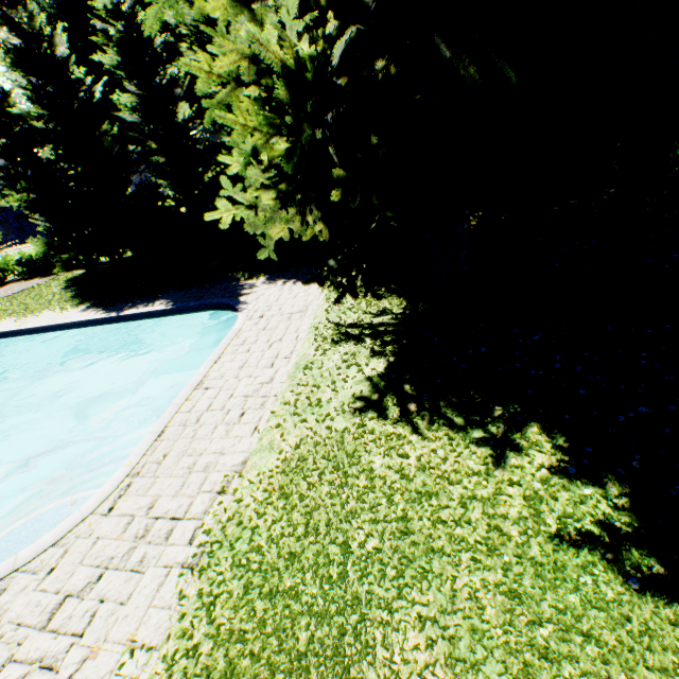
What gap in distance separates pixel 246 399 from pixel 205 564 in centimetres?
337

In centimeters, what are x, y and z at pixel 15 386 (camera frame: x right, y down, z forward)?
(-1645, 240, 1723)

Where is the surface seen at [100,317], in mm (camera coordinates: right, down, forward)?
(-10240, -931, 14531)

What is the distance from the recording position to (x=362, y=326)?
9.02m

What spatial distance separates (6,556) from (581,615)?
8.15 meters

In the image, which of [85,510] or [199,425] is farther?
[199,425]

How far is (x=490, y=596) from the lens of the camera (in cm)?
363

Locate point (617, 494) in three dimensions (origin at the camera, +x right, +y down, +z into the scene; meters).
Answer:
(3.39, 1.89, 4.13)

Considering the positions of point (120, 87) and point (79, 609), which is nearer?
point (79, 609)

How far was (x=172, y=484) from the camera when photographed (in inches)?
233

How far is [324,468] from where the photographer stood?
5465 millimetres

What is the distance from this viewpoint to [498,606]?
139 inches

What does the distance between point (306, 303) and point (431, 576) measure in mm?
8419

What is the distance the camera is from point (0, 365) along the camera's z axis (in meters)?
17.7

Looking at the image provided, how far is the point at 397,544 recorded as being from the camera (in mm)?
4246

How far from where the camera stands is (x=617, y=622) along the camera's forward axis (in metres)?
3.21

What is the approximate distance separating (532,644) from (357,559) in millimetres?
1907

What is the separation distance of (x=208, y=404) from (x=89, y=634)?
4.08m

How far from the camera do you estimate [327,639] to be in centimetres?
364

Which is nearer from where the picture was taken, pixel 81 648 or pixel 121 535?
pixel 81 648

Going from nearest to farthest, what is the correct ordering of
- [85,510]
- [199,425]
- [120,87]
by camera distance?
[85,510] < [199,425] < [120,87]

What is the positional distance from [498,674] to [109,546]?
211 inches

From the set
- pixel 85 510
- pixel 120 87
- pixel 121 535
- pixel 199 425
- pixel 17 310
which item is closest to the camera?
pixel 121 535
